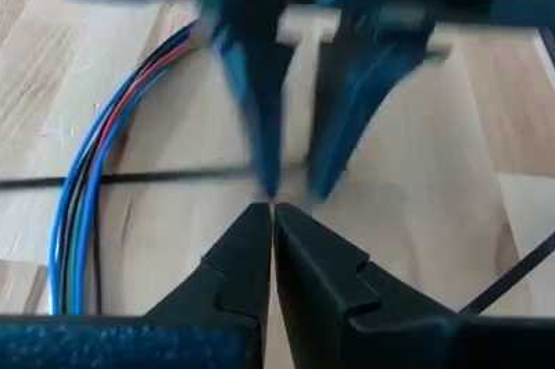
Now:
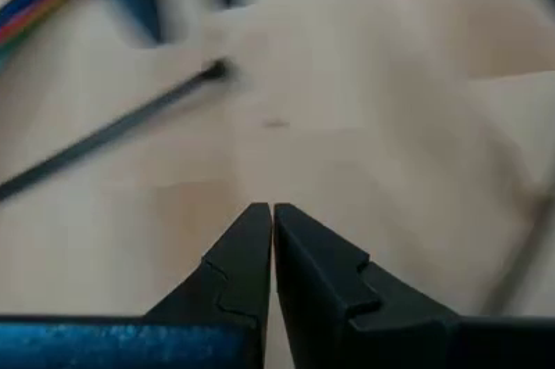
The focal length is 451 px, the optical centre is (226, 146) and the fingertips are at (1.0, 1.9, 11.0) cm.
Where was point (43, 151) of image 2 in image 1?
[176, 162]
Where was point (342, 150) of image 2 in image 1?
[389, 206]
